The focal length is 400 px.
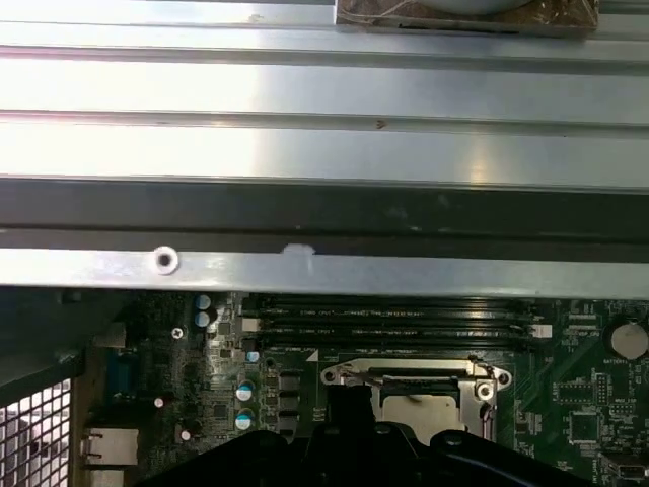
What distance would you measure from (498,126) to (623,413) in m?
0.177

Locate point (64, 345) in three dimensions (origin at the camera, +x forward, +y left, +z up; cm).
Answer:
(14.1, 9.2, -3.5)

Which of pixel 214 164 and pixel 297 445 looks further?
pixel 214 164

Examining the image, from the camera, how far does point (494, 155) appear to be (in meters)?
0.248

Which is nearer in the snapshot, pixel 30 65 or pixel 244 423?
pixel 244 423

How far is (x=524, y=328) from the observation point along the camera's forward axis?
20.8 centimetres

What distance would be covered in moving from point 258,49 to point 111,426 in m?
0.223

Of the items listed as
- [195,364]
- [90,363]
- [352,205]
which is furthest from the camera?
[195,364]

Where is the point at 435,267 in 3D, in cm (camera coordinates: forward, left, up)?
(6.9, -2.0, -0.3)

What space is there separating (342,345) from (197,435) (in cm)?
9.1

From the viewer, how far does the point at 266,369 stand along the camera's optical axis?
0.215 m

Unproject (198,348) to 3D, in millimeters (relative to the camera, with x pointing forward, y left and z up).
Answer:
(216, 66, -54)

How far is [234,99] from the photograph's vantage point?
0.247 m

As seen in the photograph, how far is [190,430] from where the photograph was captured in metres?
0.208

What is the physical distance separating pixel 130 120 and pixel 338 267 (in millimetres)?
228

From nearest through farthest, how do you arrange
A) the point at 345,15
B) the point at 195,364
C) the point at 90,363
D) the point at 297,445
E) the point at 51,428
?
1. the point at 297,445
2. the point at 51,428
3. the point at 90,363
4. the point at 195,364
5. the point at 345,15

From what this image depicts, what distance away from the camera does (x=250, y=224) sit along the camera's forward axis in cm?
6.8

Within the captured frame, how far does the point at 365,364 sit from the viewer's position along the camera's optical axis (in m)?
0.214

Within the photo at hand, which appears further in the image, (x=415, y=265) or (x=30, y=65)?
(x=30, y=65)

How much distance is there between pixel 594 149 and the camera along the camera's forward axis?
0.809 feet

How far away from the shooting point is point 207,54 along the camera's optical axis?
0.246 meters

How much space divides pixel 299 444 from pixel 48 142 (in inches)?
9.48

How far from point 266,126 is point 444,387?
0.182 metres
